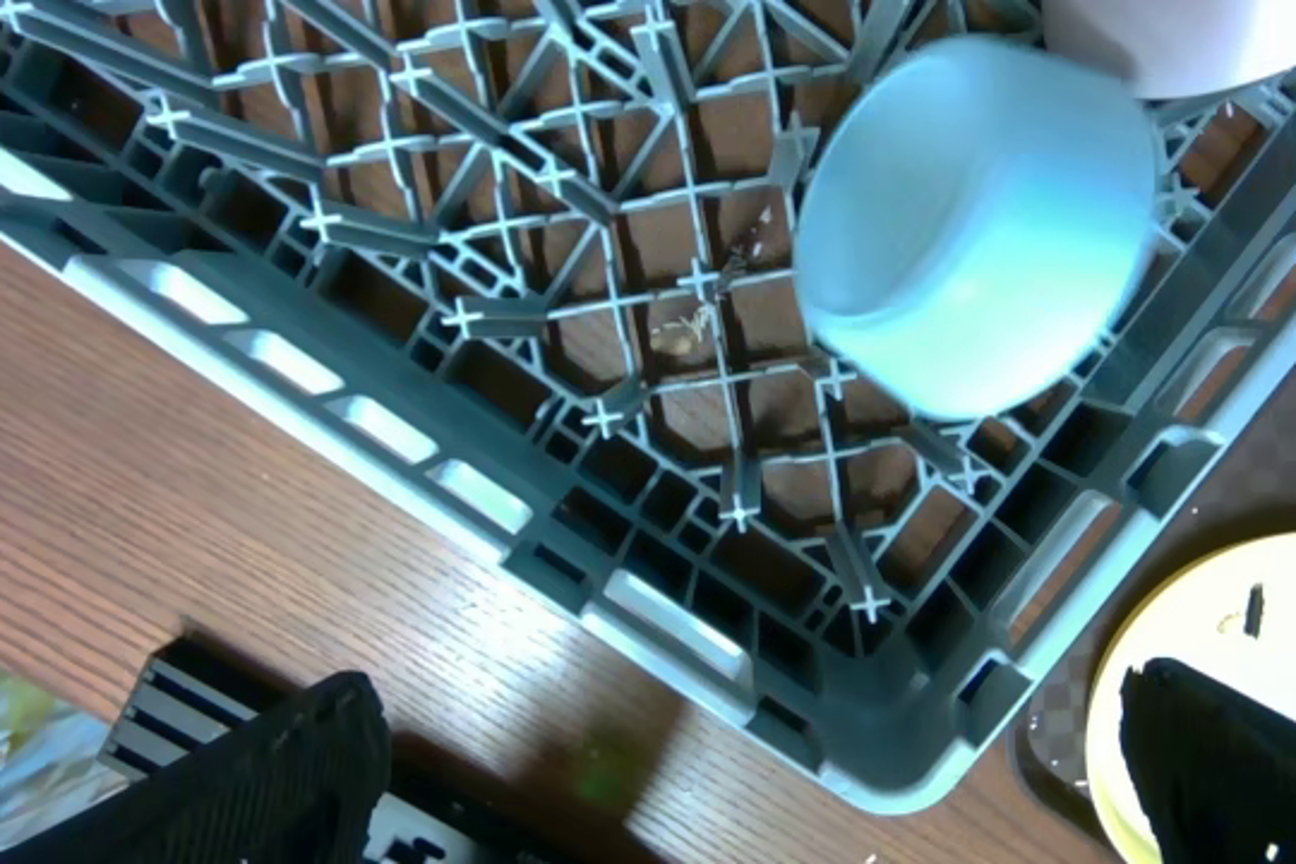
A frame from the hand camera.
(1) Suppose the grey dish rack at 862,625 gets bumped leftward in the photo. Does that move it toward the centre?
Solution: yes
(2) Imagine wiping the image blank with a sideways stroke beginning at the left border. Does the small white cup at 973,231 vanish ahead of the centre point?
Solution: no
